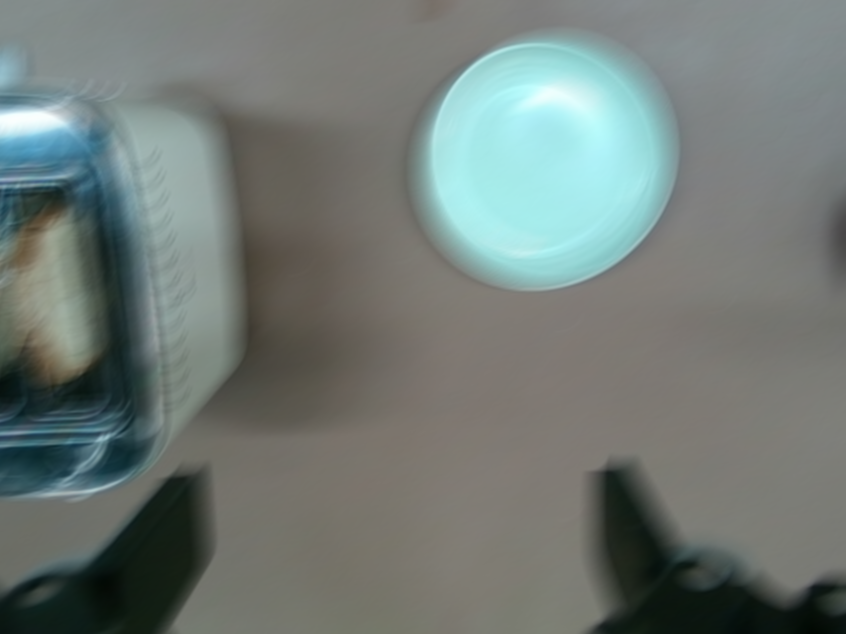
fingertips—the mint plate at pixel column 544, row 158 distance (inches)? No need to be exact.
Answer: 16 inches.
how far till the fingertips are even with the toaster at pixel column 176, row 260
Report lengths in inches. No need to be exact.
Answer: I'd say 11 inches.
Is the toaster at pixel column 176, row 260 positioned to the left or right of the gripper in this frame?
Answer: Going by the photo, left.
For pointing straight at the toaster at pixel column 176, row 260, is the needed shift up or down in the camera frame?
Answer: Go up.
